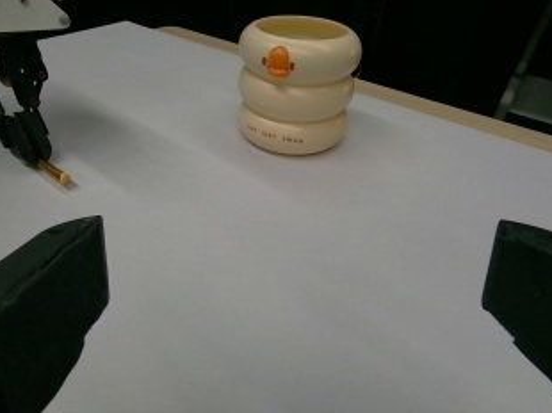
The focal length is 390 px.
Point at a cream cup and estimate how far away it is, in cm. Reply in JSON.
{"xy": [300, 50], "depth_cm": 28.8}
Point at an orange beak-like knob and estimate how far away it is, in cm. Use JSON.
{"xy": [278, 63], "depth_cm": 29.1}
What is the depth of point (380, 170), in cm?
33.2
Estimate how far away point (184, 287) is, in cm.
22.8
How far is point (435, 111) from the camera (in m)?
0.477
